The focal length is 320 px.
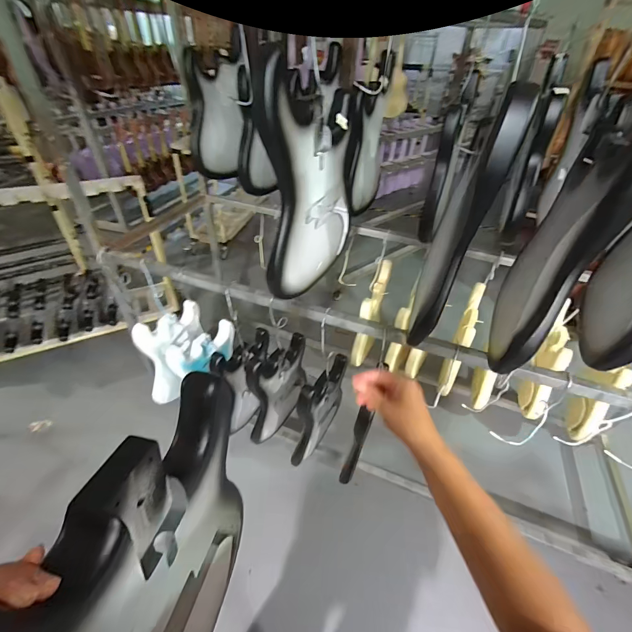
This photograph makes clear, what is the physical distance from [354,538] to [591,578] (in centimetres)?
78.8

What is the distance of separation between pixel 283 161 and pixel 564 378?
2.440 ft

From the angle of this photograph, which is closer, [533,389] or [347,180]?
[347,180]

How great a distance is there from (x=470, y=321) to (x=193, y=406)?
1.226m

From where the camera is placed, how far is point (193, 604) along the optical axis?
36.9 cm

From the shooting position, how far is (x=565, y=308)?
4.031ft

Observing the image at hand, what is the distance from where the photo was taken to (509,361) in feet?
1.951

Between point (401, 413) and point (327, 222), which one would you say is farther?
point (327, 222)

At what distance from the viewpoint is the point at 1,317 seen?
4.961 ft

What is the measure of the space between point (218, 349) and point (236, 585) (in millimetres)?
771

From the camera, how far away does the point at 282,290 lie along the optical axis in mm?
714

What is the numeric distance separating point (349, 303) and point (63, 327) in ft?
5.293

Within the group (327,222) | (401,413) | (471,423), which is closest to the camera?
(401,413)

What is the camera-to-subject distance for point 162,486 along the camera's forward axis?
0.285m

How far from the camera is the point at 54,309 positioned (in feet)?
5.355

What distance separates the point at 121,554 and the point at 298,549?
3.681 feet

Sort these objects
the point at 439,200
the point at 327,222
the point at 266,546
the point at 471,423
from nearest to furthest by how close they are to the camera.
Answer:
1. the point at 327,222
2. the point at 439,200
3. the point at 266,546
4. the point at 471,423

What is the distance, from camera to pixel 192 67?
1.032 meters

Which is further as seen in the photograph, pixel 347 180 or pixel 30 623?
pixel 347 180

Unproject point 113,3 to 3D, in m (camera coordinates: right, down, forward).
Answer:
(-1.203, -1.851, 1.925)

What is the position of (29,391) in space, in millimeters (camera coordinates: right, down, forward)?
(-1478, 389, 1675)

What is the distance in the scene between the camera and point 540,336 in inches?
21.22

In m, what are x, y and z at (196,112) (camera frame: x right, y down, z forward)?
(-0.413, -0.701, 1.117)
